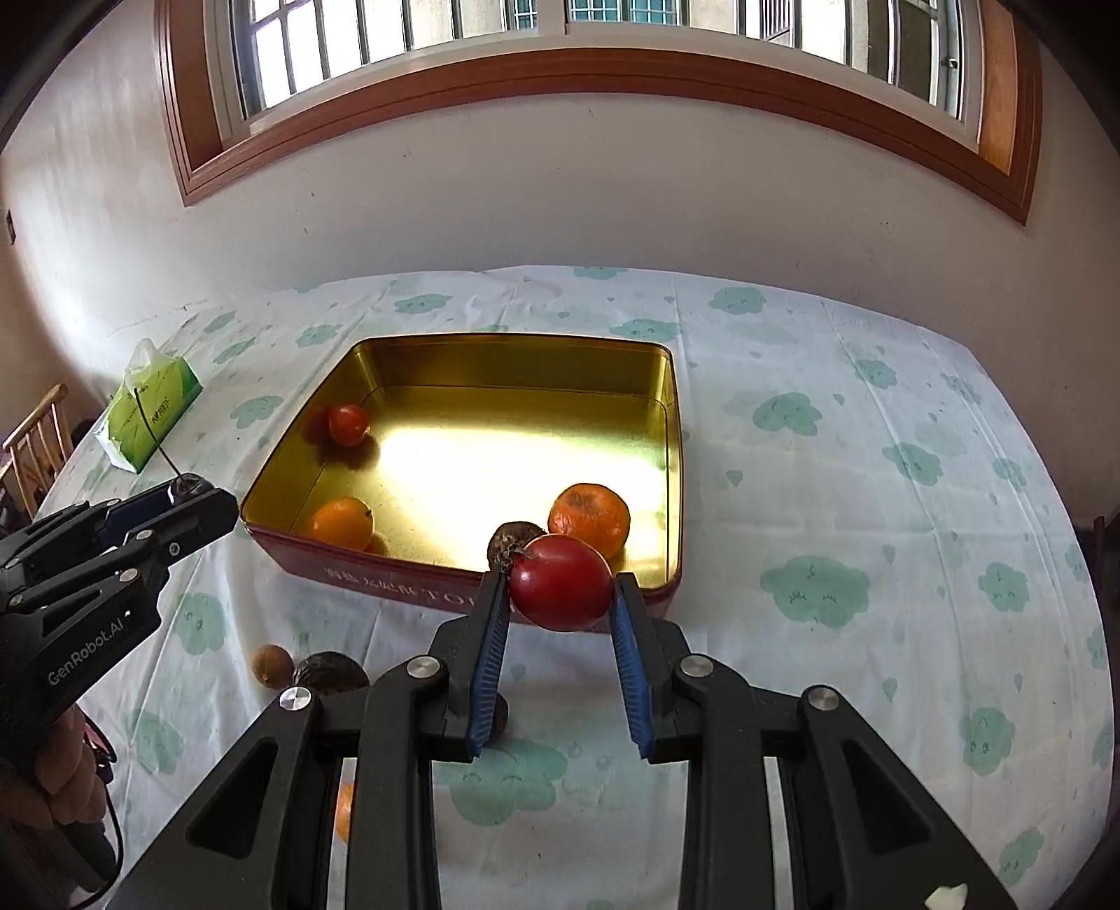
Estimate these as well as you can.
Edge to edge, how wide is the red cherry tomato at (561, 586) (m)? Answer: 0.028 metres.
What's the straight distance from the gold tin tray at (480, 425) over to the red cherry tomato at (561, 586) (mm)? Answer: 208 millimetres.
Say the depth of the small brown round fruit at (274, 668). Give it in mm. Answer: 167 millimetres.
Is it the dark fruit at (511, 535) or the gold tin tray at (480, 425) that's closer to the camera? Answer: The dark fruit.
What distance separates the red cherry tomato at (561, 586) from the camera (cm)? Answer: 10.7 centimetres.
